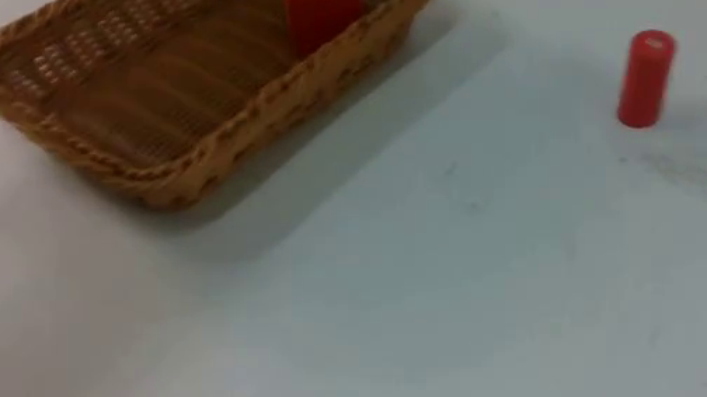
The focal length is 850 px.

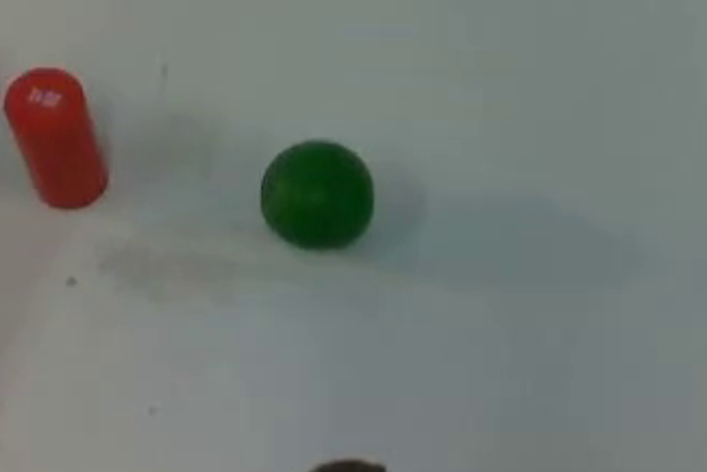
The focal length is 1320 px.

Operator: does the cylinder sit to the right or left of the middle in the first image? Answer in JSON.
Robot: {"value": "right"}
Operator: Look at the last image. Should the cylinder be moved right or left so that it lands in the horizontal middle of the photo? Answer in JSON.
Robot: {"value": "right"}
